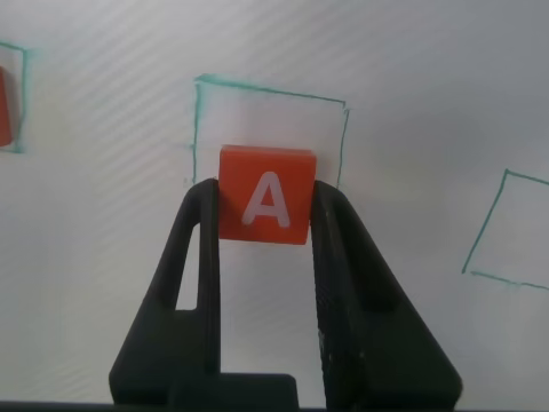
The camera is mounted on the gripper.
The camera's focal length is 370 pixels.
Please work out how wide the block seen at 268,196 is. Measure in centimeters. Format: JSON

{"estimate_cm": 2.8}

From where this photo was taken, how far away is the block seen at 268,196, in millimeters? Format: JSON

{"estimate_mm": 114}

